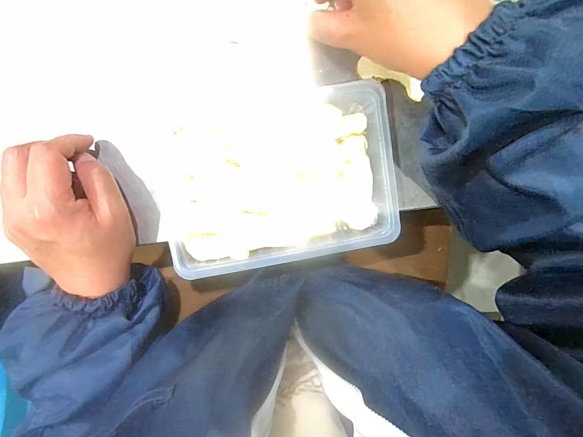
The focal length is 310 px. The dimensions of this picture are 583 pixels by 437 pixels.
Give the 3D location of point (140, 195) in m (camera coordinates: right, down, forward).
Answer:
(-0.141, -0.022, 0.287)

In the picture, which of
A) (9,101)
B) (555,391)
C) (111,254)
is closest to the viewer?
(555,391)

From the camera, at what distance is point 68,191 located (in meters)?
0.233

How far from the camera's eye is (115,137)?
27.8cm

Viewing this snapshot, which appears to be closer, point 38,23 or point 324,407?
point 324,407

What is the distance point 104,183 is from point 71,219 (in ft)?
0.134

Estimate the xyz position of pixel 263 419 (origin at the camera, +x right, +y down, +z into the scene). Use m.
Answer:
(-0.014, 0.102, 0.156)

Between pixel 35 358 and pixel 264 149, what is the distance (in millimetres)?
249

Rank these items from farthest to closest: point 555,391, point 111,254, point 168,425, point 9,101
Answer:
point 9,101 > point 111,254 > point 168,425 > point 555,391

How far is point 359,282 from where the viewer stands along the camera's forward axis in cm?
29.0

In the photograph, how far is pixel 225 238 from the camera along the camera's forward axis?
0.902 feet

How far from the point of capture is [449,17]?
17.6cm

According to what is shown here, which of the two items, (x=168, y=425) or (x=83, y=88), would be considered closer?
(x=168, y=425)

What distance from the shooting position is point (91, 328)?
0.248 m

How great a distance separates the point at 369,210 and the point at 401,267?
155 mm

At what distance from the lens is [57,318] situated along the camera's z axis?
0.248m

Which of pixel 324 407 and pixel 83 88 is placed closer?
pixel 324 407

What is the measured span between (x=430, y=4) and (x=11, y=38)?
362 millimetres

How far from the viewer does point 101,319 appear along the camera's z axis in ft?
0.830

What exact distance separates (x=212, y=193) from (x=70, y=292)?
144 mm

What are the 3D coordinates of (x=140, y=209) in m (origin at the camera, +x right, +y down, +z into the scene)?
(-0.142, -0.008, 0.289)

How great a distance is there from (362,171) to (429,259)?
0.199 meters

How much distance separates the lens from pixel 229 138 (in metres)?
0.263
